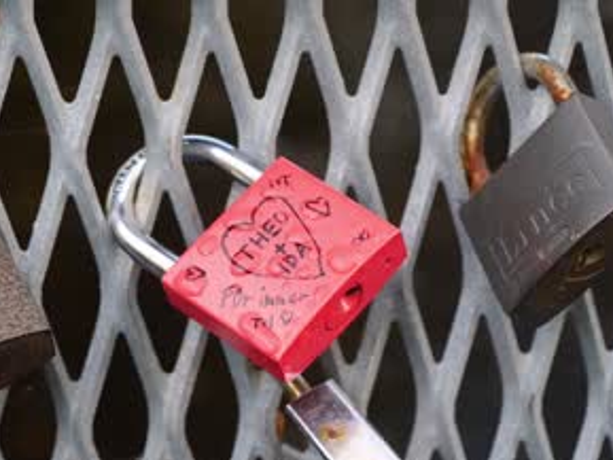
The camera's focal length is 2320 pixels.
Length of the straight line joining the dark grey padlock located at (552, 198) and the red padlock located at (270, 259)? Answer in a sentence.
I'd say 6.6 centimeters.

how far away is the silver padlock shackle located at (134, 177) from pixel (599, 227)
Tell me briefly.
Roughly 10.7 centimeters in a straight line.

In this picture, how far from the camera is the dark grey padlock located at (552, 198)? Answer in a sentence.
The camera is 52.0 centimeters from the dark grey padlock located at (552, 198).

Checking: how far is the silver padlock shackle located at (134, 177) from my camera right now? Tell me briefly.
Looks like 53.5 centimeters.

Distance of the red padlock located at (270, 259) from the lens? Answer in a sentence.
It's 50.6 centimeters away.

